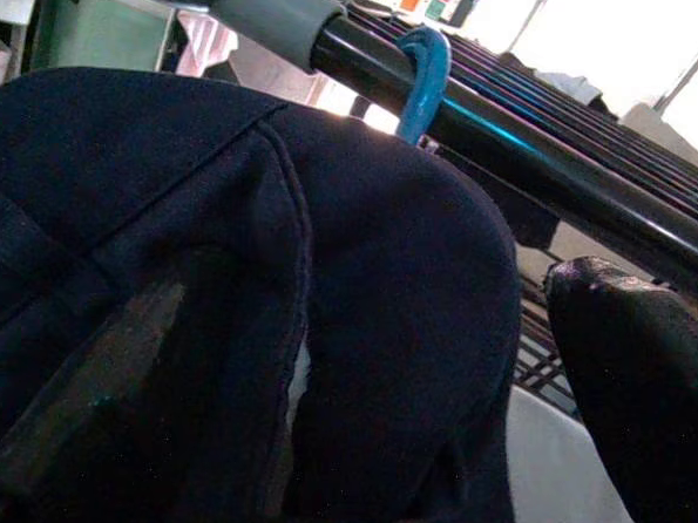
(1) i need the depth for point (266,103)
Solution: That's 9.1 cm.
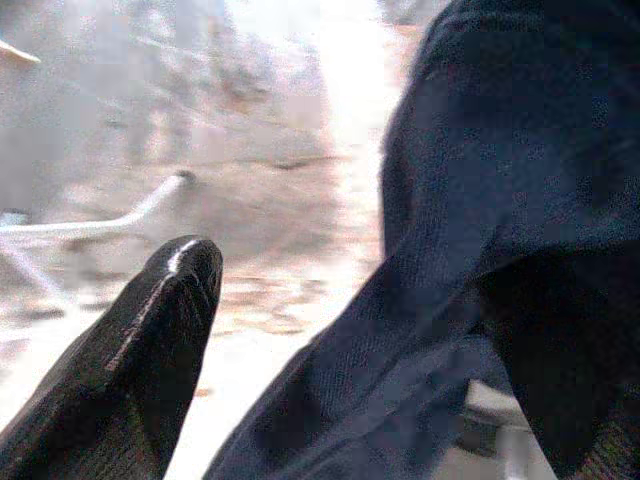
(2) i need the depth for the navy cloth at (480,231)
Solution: That's 7.1 cm.
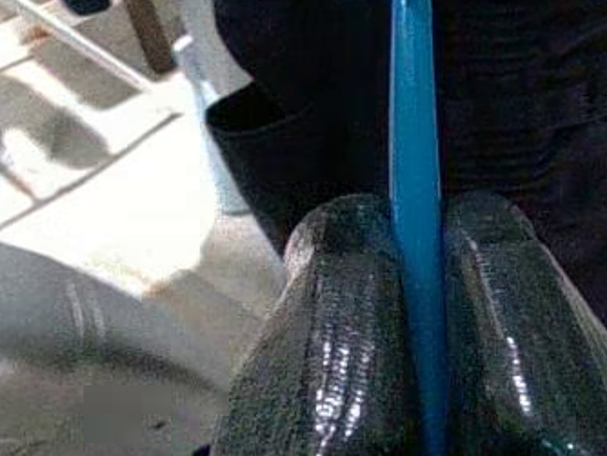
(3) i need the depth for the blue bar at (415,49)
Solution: That's 10.1 cm.
